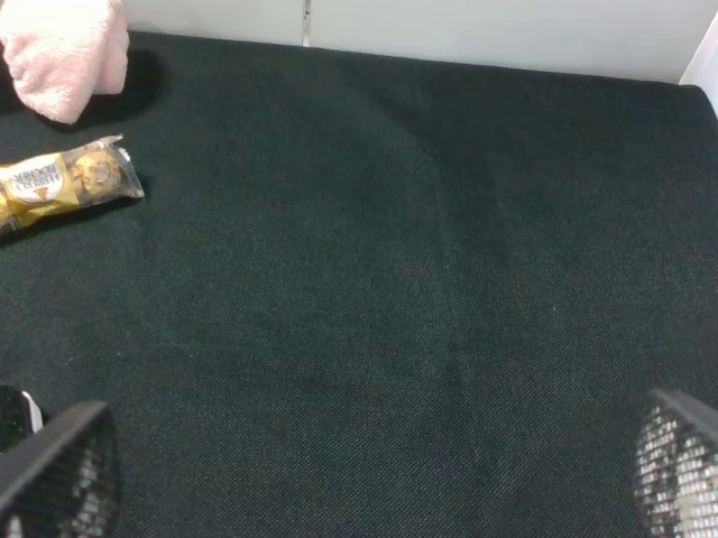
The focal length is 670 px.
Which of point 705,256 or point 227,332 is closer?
point 227,332

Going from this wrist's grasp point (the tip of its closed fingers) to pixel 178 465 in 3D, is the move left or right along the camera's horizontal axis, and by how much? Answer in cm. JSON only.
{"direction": "left", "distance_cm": 10.4}

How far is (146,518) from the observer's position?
1.181ft

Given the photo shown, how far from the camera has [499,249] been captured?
513 mm

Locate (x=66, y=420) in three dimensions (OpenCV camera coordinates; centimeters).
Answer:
(-4.7, 2.4, 11.0)

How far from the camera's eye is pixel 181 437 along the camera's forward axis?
1.282 feet

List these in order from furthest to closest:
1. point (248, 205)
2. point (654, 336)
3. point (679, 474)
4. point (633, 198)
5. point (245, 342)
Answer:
1. point (633, 198)
2. point (248, 205)
3. point (654, 336)
4. point (245, 342)
5. point (679, 474)

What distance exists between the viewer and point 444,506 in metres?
0.380

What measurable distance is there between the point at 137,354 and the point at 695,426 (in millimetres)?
368

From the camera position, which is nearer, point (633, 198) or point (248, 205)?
point (248, 205)

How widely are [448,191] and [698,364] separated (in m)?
0.221

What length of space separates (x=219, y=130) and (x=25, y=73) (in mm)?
153

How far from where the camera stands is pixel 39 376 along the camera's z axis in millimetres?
407

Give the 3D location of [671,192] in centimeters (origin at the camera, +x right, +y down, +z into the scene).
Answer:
(26.5, -6.9, 57.4)

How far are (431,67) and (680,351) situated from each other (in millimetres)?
354

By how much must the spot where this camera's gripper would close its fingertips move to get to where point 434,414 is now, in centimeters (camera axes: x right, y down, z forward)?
(4.3, 5.5, 29.5)

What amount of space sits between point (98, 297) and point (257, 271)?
0.346 ft

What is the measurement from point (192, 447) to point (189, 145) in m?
0.268

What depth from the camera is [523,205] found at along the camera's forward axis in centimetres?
54.7

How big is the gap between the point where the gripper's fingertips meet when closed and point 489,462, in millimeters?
301

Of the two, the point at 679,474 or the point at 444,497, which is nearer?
the point at 679,474

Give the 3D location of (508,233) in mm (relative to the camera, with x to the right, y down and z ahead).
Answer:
(118, -31, 524)

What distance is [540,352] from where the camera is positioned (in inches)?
17.88

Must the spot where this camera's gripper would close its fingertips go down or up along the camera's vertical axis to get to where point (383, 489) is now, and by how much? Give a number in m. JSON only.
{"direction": "down", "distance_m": 0.091}

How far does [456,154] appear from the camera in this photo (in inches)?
22.90

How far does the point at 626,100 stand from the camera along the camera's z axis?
2.160 ft

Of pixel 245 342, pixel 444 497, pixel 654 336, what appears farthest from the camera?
pixel 654 336
